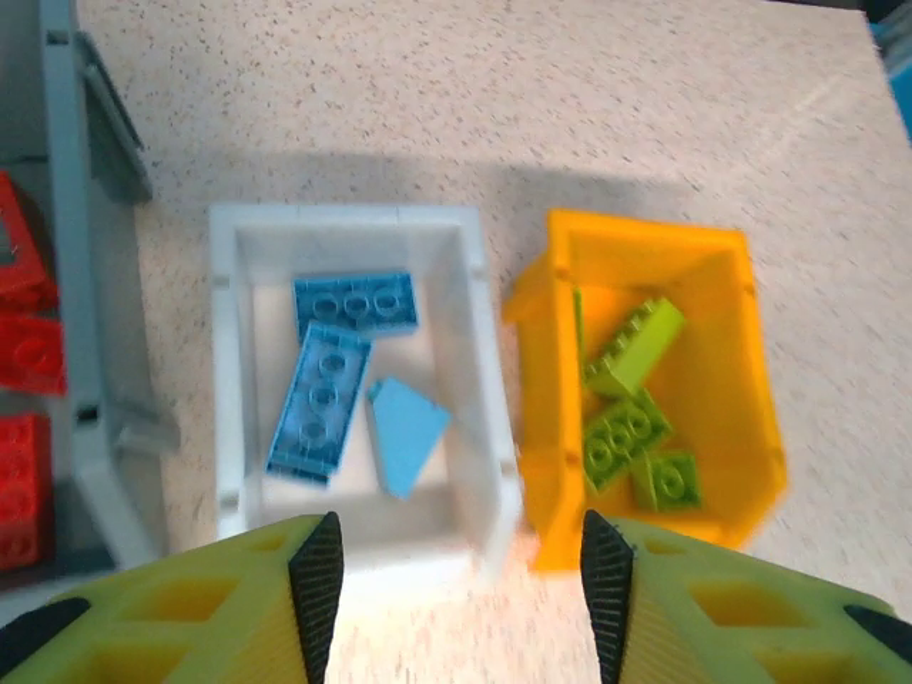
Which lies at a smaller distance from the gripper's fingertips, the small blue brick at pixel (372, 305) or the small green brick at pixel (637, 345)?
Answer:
small blue brick
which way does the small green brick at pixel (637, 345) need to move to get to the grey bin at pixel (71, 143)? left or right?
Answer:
left
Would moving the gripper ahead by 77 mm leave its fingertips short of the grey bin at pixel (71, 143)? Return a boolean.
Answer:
True
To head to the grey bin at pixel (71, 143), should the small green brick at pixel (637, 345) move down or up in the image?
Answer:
up
